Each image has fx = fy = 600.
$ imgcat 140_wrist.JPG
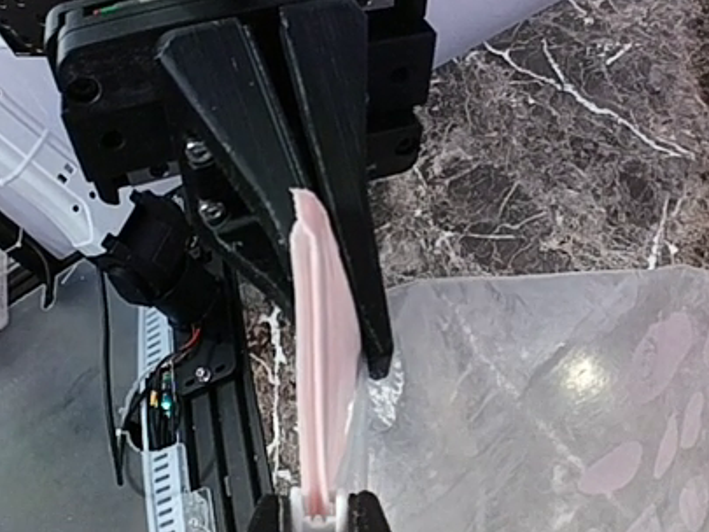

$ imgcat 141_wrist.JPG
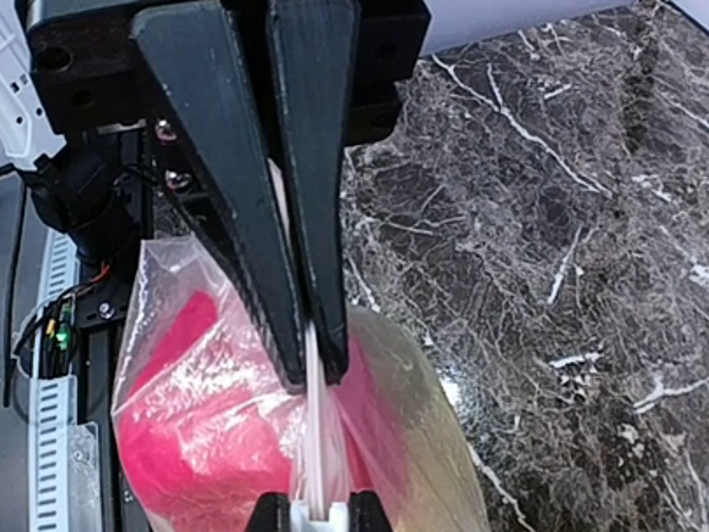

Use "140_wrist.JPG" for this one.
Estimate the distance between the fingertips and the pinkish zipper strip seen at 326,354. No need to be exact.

3 cm

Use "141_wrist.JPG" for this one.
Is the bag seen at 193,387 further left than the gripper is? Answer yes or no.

yes

